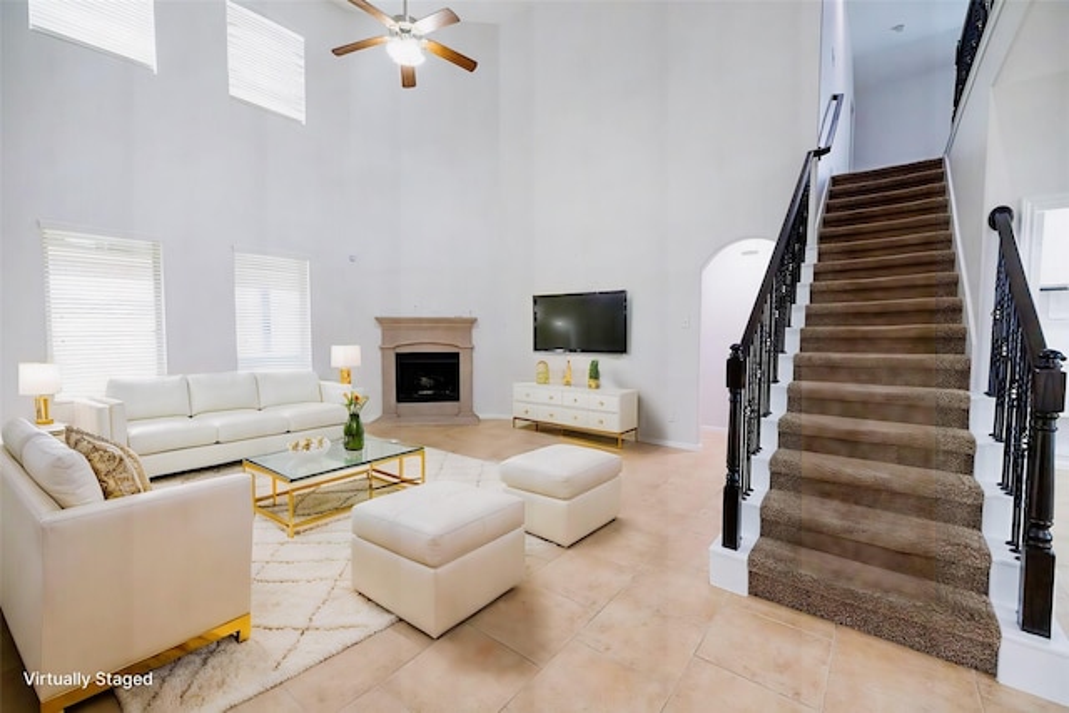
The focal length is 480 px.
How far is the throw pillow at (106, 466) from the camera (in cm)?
176.9
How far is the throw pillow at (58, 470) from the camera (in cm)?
160.8
